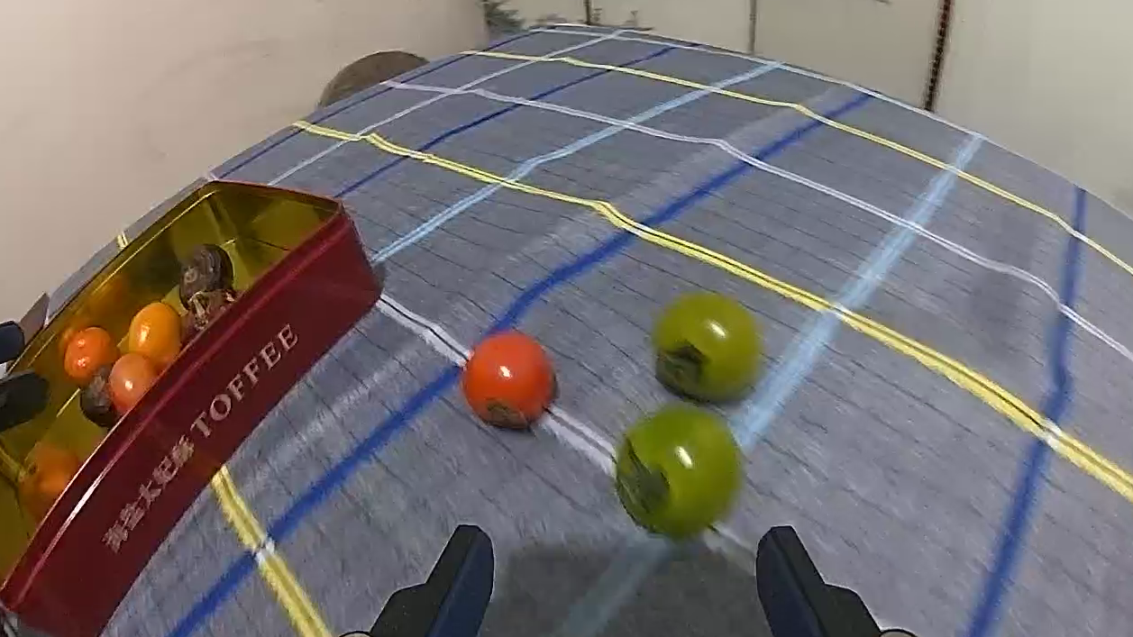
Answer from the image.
depth reading for the blue plaid cloth (centimeters) = 21.5
the red tomato width (centimeters) = 3.2
depth at the red tomato (centimeters) = 17.7
